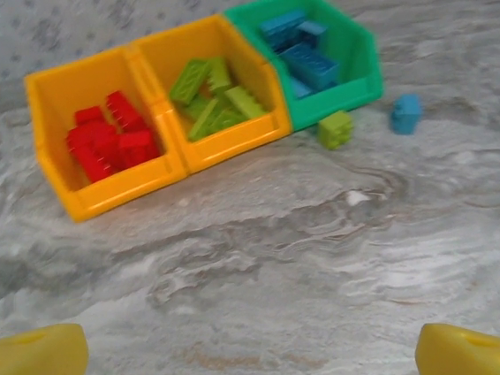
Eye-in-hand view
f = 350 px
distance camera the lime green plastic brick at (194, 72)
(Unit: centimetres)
~42.9 cm

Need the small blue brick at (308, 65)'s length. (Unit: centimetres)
~7.1 cm

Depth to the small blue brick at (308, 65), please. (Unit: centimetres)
~40.6 cm

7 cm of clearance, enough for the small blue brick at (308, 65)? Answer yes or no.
yes

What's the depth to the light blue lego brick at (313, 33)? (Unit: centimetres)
~40.9 cm

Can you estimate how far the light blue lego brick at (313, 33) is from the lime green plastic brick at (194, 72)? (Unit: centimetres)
~15.0 cm

